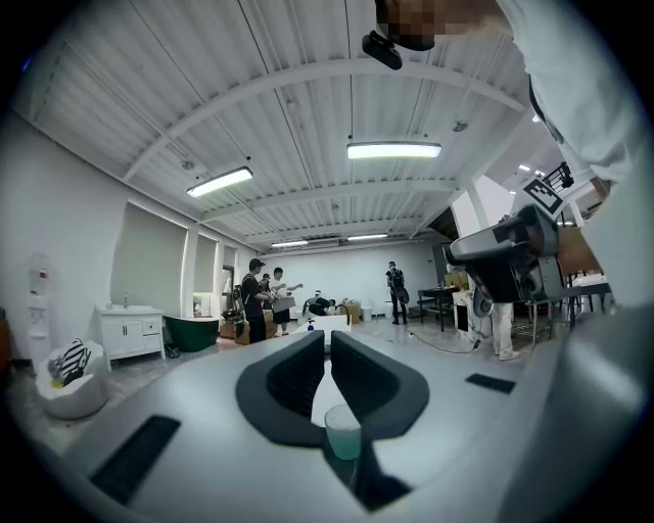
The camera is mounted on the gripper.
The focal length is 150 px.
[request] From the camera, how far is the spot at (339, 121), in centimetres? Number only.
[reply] 144.2
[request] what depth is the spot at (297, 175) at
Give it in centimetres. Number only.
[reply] 234.4
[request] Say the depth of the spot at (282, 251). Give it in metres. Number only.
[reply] 5.083
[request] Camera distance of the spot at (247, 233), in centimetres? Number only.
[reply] 446.2
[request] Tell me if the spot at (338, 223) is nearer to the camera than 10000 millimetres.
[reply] Yes.
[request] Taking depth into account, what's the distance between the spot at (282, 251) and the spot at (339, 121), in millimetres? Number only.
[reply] 4230
